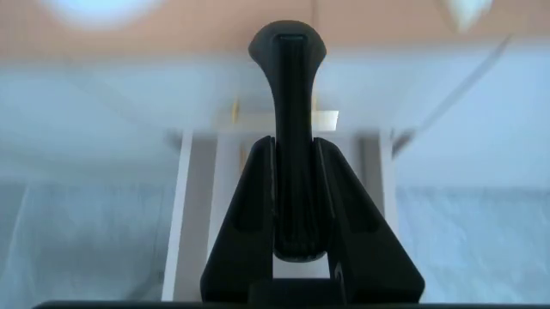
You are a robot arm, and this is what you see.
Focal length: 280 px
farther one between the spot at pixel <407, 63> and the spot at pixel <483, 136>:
spot at pixel <483, 136>
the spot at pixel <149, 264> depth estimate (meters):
0.935
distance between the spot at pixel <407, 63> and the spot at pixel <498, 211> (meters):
0.849
